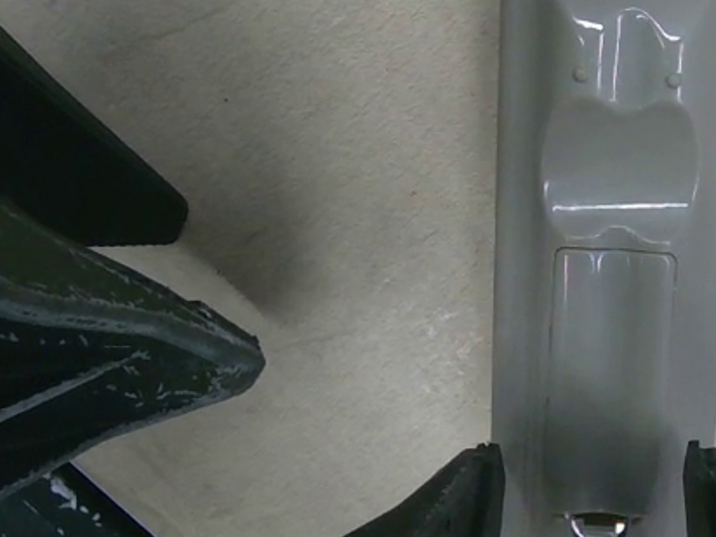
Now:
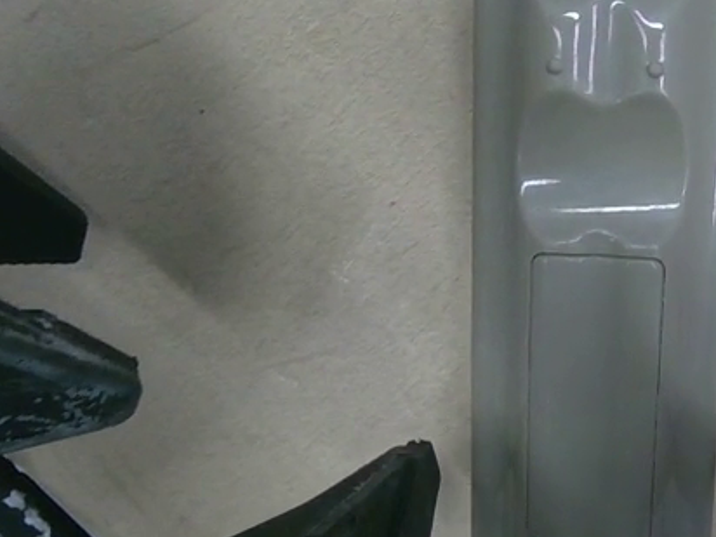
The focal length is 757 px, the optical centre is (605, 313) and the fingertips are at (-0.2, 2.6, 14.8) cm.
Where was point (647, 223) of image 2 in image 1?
[661, 220]
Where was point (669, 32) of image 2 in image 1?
[686, 45]
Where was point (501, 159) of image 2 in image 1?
[526, 158]
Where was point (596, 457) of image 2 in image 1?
[609, 432]
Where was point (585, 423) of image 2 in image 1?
[599, 401]
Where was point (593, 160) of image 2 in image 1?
[613, 162]
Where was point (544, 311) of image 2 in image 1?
[565, 300]
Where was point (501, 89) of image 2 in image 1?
[528, 93]
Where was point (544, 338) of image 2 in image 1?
[564, 324]
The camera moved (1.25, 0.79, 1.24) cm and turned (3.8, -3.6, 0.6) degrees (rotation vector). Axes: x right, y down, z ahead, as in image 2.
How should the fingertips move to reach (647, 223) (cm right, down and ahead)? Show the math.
Same point in image 1: (661, 220)
Lens distortion: small
Corrected for the turn = (661, 220) rotated by (-3.8, 3.6, -0.6) degrees = (708, 269)
Shift in x = 708 - 647 = 61 px
Pixels from centre = 708 - 605 = 103 px
Depth = (focal length * move right - pixels from centre * move ahead) / shift = (757 * 1.25 - 103 * 1.24) / 61 = (946.25 - 127.72) / 61 = 818.53 / 61 = 13.4 cm
Right of the camera = (x - centre x) * depth / focal length = (647 - 605) * 13.4 / 757 = 0.7 cm
Down from the camera = (y - centre y) * depth / focal length = (223 - 313) * 13.4 / 757 = -1.6 cm
Offset = (right, down, depth) - fingertips = (0.7, -1.6, 13.4) - (-0.2, 2.6, 14.8) = (0.9, -4.2, -1.4) cm
Between the fingers? no
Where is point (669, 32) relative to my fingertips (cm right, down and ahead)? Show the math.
Same point in image 1: (686, 45)
Lens distortion: small
Corrected for the turn = (686, 45) rotated by (-3.8, 3.6, -0.6) degrees = (730, 97)
Shift in y = 97 - 32 = 65 px
Pixels from centre = 97 - 313 = -216 px
Depth = (focal length * move down - pixels from centre * move ahead) / shift = (757 * 0.79 - (-216) * 1.24) / 65 = (598.03 - (-267.84)) / 65 = 865.87 / 65 = 13.3 cm
Right of the camera = (x - centre x) * depth / focal length = (669 - 605) * 13.3 / 757 = 1.1 cm
Down from the camera = (y - centre y) * depth / focal length = (32 - 313) * 13.3 / 757 = -4.9 cm
Offset = (right, down, depth) - fingertips = (1.1, -4.9, 13.3) - (-0.2, 2.6, 14.8) = (1.3, -7.5, -1.5) cm
Between the fingers? no
